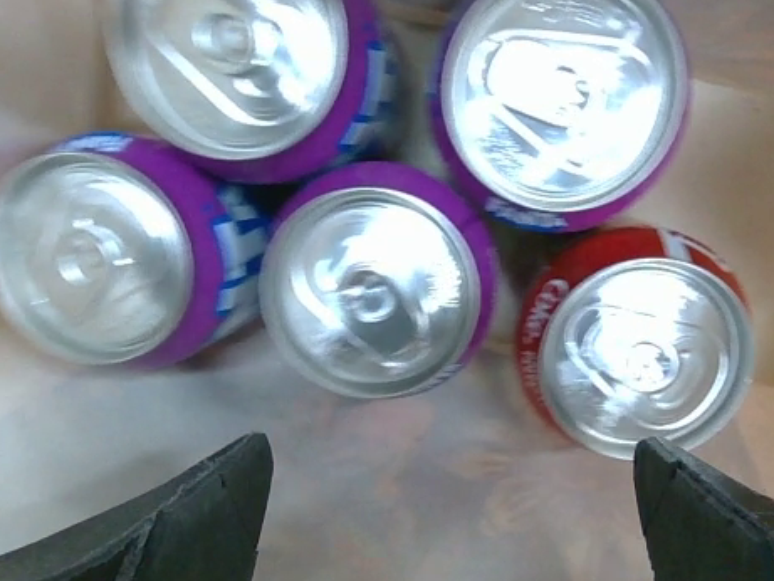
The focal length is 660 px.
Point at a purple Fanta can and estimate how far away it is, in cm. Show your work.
Location: (264, 68)
Edges: (115, 75), (398, 75)
Span in pixels = 398 - 115 = 283 px
Real span ~ 7.1 cm
Depth = focal length * real span / span in pixels = 660 * 7.1 / 283 = 16.6 cm
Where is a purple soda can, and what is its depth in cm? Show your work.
Location: (380, 276)
Edges: (347, 396), (412, 168)
Span in pixels = sqrt((412 - 347)**2 + (396 - 168)**2) = 237 px
Real span ~ 6.1 cm
Depth = focal length * real span / span in pixels = 660 * 6.1 / 237 = 17.0 cm
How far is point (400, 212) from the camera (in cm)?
16.1
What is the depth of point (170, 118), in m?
0.158
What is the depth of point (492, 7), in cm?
14.7
